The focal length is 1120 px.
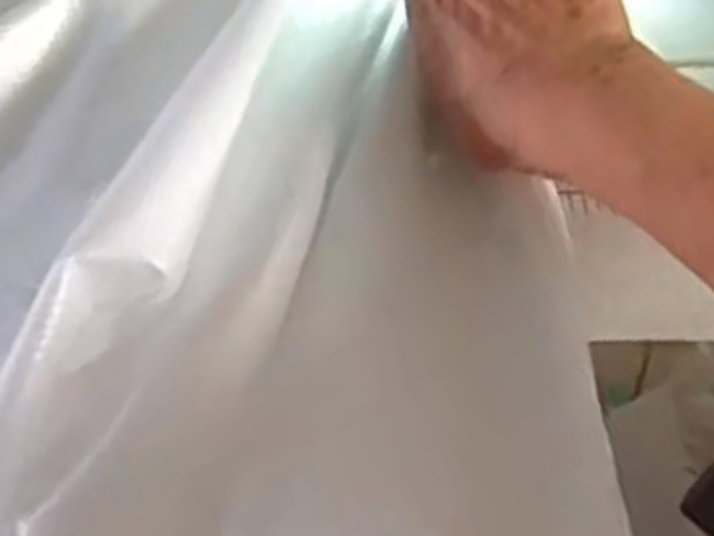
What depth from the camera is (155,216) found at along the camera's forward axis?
343mm

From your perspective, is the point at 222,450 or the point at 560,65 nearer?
the point at 222,450

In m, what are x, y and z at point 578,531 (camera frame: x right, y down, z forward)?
(0.063, 0.075, 0.328)

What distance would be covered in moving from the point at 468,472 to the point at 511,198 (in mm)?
105

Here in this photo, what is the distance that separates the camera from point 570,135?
0.351m

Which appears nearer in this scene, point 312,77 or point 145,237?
point 145,237

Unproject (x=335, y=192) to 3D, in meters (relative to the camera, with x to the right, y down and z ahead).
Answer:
(-0.007, -0.025, 0.375)

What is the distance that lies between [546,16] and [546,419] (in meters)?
0.134

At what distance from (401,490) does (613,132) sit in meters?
0.124

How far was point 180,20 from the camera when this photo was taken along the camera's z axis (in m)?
0.402

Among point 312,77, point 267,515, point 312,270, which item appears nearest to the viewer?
point 267,515

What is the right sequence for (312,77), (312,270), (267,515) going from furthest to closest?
(312,77), (312,270), (267,515)

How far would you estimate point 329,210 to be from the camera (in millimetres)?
371

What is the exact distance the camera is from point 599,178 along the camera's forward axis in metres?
0.347

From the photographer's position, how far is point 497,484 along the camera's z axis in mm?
332

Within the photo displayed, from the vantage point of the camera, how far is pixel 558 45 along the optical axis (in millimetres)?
368

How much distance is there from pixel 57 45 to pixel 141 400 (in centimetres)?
13.8

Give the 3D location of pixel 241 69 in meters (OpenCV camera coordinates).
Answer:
(-0.039, -0.067, 0.373)

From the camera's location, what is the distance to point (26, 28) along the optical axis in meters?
0.390

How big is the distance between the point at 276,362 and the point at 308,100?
10.1 cm

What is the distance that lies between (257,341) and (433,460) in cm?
6.4

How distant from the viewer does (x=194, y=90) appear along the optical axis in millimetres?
373

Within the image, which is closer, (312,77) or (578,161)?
(578,161)
